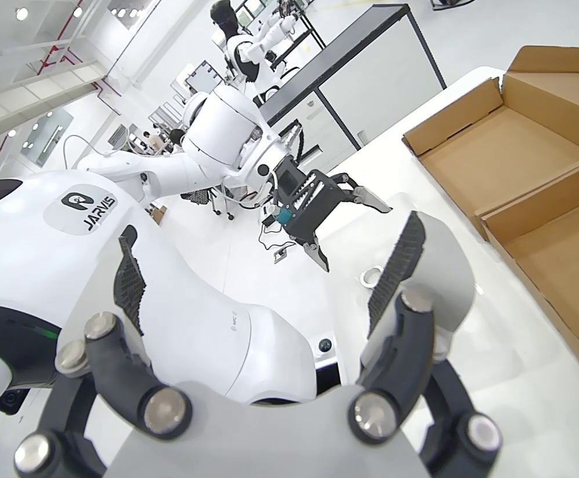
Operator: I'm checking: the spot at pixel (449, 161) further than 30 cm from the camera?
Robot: Yes.
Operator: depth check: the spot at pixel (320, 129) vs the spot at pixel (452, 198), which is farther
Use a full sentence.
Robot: Depth comparison of the spot at pixel (320, 129) and the spot at pixel (452, 198): the farther is the spot at pixel (320, 129).
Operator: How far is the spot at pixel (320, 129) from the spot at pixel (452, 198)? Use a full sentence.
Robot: The distance of the spot at pixel (320, 129) from the spot at pixel (452, 198) is about 62.4 cm.
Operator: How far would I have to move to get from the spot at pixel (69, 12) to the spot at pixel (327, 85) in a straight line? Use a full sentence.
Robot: The distance from the spot at pixel (69, 12) to the spot at pixel (327, 85) is 645.8 cm.
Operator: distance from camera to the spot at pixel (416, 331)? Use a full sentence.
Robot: The range from the camera to the spot at pixel (416, 331) is 7.2 cm.
